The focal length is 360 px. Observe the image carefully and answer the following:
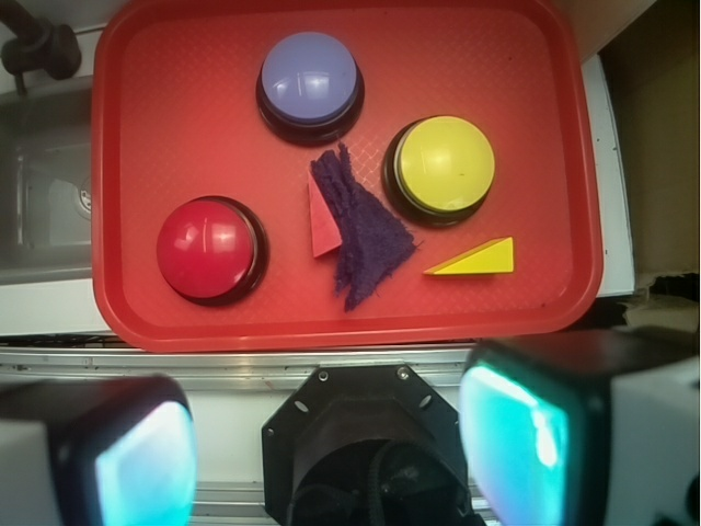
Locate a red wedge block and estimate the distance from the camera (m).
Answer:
(323, 226), 0.262 m

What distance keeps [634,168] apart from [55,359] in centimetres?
51.7

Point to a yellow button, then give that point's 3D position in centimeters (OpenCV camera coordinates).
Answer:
(445, 164), at (8.1, -7.4, 25.7)

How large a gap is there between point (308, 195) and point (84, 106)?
0.206 meters

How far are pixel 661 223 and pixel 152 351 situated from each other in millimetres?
423

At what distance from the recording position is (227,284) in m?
0.258

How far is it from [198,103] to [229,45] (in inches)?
2.25

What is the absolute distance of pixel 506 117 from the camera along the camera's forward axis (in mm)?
298

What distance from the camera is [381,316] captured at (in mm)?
287

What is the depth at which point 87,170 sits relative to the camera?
0.935ft

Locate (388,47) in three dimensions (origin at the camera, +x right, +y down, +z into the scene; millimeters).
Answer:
(47, -187, 298)

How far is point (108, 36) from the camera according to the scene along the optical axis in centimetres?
28.2

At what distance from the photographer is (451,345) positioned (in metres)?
0.280

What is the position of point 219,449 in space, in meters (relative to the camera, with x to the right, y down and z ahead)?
(-0.088, 0.141, 0.276)

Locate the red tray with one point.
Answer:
(164, 132)

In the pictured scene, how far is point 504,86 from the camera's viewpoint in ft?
0.983

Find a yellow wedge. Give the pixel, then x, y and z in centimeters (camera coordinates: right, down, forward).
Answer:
(475, 259), at (10.4, -0.7, 26.0)

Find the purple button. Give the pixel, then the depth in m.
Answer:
[310, 79], 0.259 m

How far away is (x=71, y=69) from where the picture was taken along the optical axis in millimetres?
287

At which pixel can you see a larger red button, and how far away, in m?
[208, 246], 0.251 m
